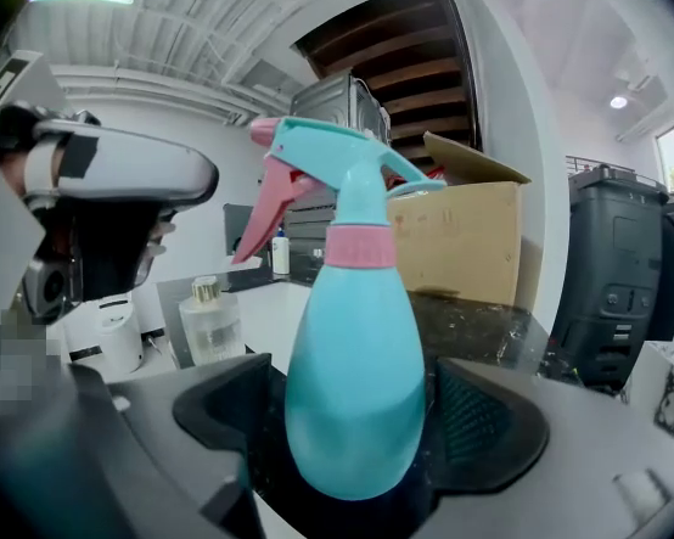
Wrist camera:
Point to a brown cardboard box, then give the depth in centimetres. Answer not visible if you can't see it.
x=461, y=243, 37.4 centimeters
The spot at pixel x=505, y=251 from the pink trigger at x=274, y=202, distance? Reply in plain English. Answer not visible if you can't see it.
The estimated distance from the pink trigger at x=274, y=202 to the spot at pixel x=505, y=251 is 46.9 centimeters.
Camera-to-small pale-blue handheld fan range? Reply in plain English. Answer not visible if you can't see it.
not visible
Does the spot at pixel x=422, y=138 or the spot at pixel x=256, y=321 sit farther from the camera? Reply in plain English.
Between the spot at pixel x=422, y=138 and the spot at pixel x=256, y=321, the object deeper in the scene is the spot at pixel x=422, y=138.
